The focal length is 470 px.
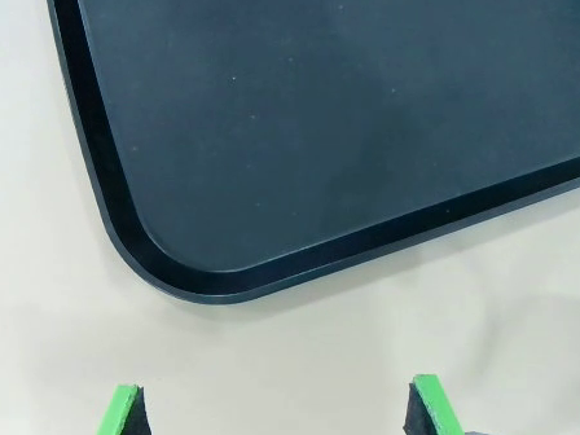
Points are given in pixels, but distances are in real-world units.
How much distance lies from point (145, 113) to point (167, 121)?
1.3 cm

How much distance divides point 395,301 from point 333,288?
1.25 inches

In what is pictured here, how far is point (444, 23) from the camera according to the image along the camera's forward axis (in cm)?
22.3

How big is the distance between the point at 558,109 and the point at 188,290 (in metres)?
0.21

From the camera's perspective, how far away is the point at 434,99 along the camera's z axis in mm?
223

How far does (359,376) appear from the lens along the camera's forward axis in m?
0.23

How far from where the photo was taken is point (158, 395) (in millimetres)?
228

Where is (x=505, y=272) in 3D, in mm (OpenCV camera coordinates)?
(111, 26, 223)

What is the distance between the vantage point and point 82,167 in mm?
231

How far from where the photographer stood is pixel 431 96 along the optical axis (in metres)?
0.22

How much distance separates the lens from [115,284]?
229 mm

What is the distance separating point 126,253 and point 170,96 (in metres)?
0.08

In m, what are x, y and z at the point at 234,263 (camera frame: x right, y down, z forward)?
(-0.027, 0.022, 0.225)

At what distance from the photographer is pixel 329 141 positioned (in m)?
0.23

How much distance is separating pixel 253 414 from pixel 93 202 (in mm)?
138

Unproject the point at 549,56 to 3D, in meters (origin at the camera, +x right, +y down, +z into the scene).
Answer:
(0.142, -0.091, 0.221)

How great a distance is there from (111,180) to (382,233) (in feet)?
0.44

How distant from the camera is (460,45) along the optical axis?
0.731ft
